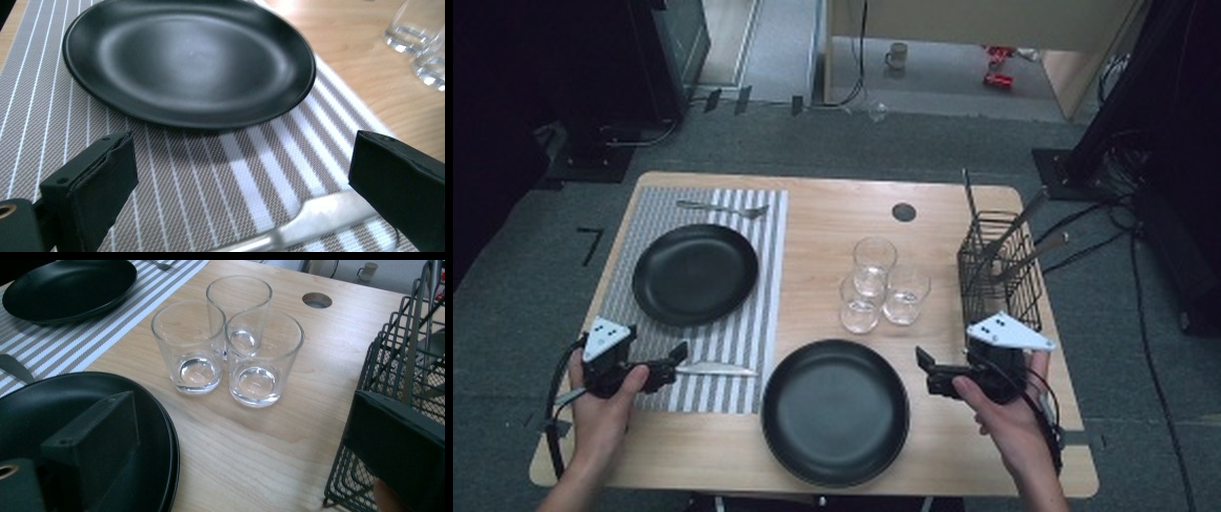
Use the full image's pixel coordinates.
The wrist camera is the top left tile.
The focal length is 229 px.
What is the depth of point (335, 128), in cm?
19.2
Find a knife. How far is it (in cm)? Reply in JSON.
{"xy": [315, 221], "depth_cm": 13.6}
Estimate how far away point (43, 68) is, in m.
0.190
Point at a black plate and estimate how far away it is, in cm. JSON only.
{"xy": [189, 58], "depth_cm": 21.8}
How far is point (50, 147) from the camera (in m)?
0.145
